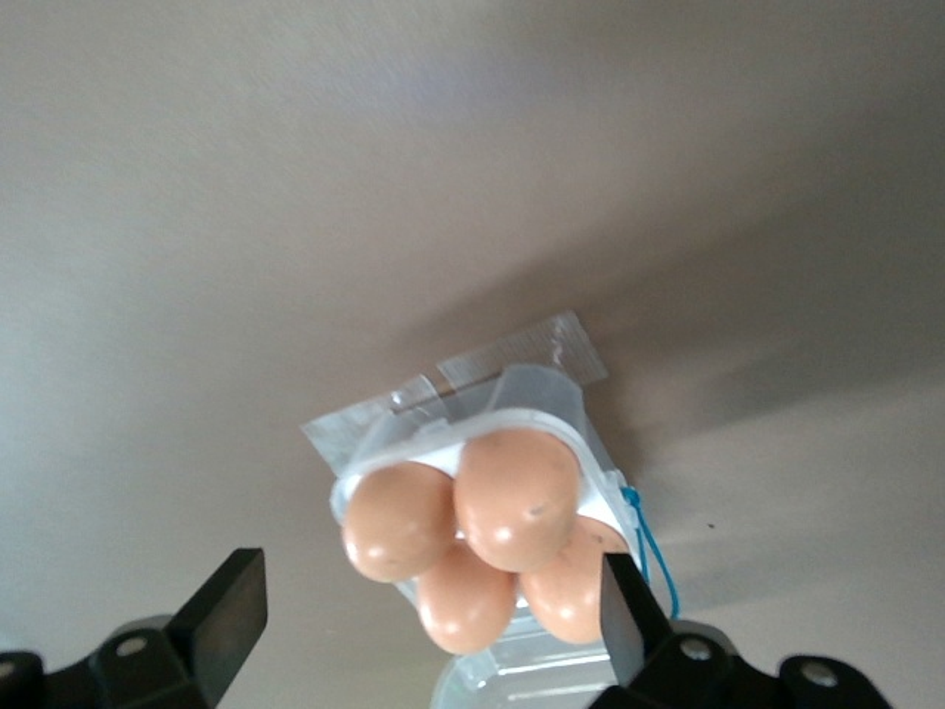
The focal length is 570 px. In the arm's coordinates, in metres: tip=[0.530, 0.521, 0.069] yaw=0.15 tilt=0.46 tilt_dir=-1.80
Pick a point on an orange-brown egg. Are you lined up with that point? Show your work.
Orange-brown egg: at (399, 531)
Spot straight below the gripper: (454, 506)
Offset right in the picture ≈ -0.015 m
Offset up in the picture ≈ -0.002 m
Picture right, in the arm's axes = (cos(yaw), sin(yaw)) = (cos(0.15), sin(0.15)) = (0.989, 0.149)
Picture up, in the arm's axes = (-sin(yaw), cos(yaw)) = (-0.149, 0.989)
Move = offset right × picture right + offset up × picture up = -0.015 × (0.989, 0.149) + (-0.002) × (-0.149, 0.989) = (-0.015, -0.004) m
Goal = tip + move = (0.530, 0.521) + (-0.015, -0.004) = (0.515, 0.517) m
Distance to move = √((-0.015)² + (-0.004)²) = 0.016 m
Lined up (within 0.02 m)? 0.016 < 0.02, so yes
